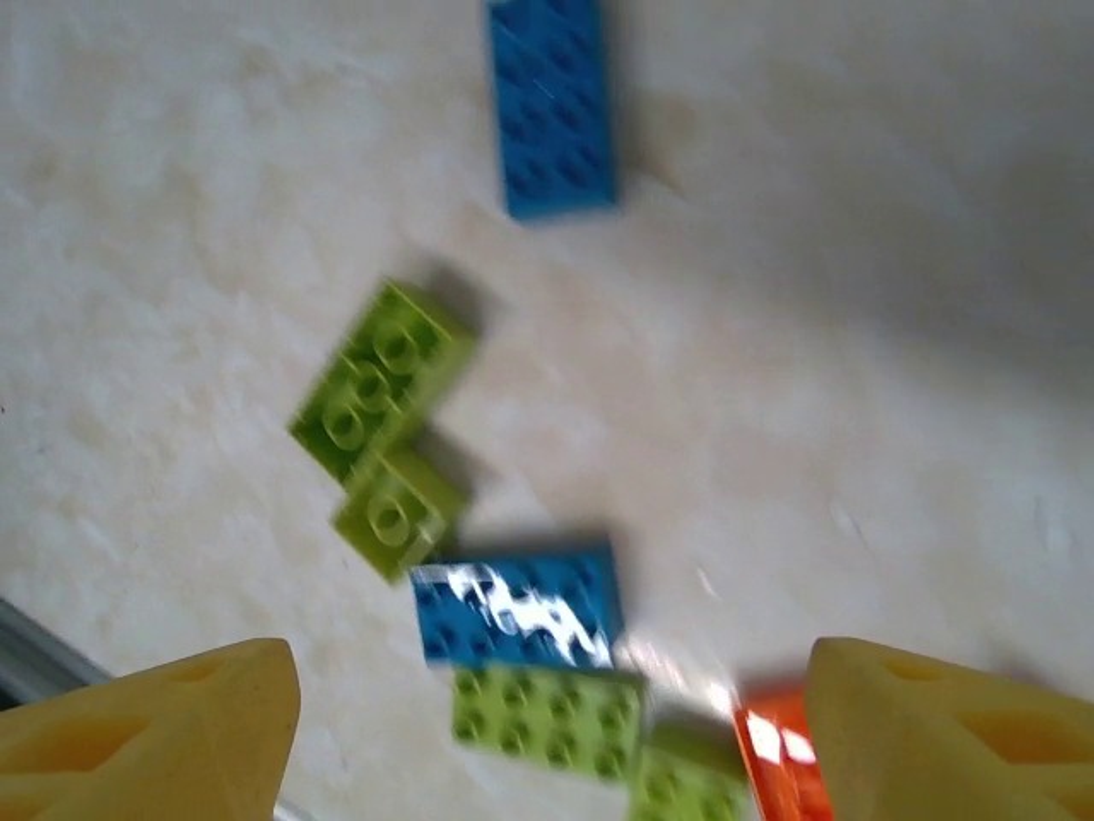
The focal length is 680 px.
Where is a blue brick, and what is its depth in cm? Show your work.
Position in the image: (513, 613)
Edge pixels: (418, 619), (619, 602)
Apparent span = √((619 - 418)² + (619 - 602)²) = 202 px
Actual span ≈ 6.5 cm
Depth = focal length × actual span / apparent span = 680 × 6.5 / 202 = 21.9 cm
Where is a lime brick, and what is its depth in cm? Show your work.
Position in the image: (547, 722)
Edge pixels: (454, 717), (640, 730)
Apparent span = √((640 - 454)² + (730 - 717)²) = 186 px
Actual span ≈ 6.2 cm
Depth = focal length × actual span / apparent span = 680 × 6.2 / 186 = 22.7 cm
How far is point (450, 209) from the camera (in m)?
0.224
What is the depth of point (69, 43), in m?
0.274
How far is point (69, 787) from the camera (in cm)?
5.7
